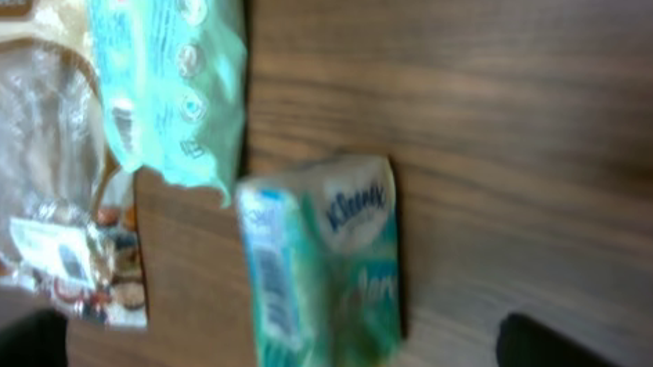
Prompt: Scrolling through this picture from its lower end, which of the barcode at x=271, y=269 or the packet at x=317, y=211 do you come across first?
Response: the barcode

Prompt: If a horizontal line swept up the image from its bottom edge, which would it touch first, the barcode or the packet at x=317, y=211?
Response: the barcode

